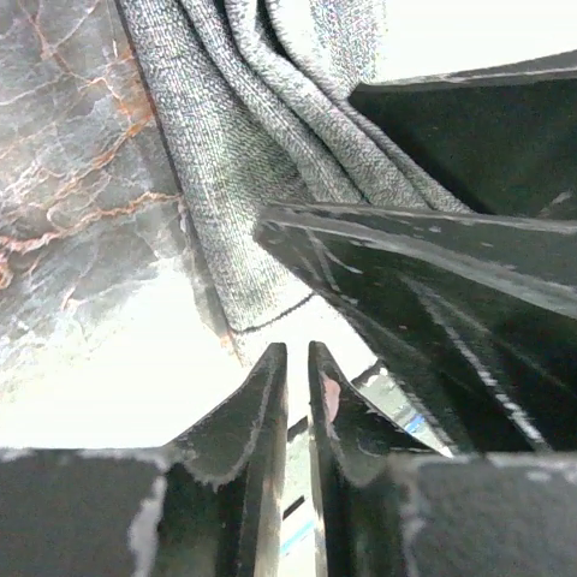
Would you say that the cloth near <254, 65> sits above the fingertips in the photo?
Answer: yes
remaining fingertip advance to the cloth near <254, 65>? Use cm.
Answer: 4.7
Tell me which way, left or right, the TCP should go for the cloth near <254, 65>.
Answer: left
